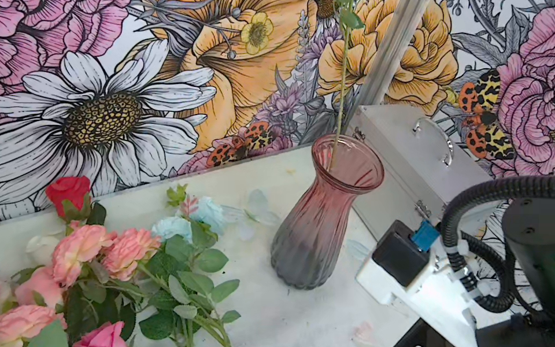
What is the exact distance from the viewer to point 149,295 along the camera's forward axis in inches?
19.50

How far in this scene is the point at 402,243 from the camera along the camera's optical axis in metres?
0.259

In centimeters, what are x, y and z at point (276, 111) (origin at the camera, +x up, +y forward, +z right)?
(11.6, 77.3, -0.1)

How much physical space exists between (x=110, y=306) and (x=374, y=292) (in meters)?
0.347

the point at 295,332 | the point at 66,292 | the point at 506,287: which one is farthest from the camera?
the point at 295,332

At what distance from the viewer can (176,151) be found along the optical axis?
687 mm

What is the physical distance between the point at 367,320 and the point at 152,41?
48.8 centimetres

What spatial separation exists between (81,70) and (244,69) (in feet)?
0.809

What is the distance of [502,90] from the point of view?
0.675 m

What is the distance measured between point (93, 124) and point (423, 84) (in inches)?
24.60

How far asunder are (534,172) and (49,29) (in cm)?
75.8

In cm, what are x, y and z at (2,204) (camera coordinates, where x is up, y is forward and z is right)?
(-3.9, 56.9, -37.7)

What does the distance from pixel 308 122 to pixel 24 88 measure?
0.529m

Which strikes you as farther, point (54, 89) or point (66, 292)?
point (54, 89)

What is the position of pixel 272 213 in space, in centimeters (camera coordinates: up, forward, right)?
(-6.6, 69.8, -0.8)

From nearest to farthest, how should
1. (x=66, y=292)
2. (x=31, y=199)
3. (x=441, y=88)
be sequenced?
1. (x=66, y=292)
2. (x=31, y=199)
3. (x=441, y=88)

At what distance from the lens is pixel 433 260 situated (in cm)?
25.5

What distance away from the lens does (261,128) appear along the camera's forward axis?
779mm

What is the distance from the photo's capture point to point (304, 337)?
0.549 m

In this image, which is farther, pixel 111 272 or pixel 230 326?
pixel 230 326

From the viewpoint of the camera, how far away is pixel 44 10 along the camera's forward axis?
43.8 centimetres

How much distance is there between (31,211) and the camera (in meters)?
0.605

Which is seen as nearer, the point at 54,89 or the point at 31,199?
the point at 54,89
